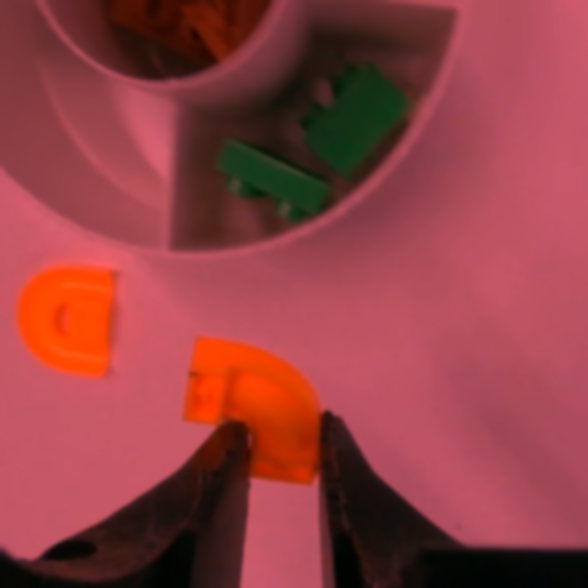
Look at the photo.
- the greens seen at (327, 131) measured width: 32mm
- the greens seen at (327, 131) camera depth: 210mm
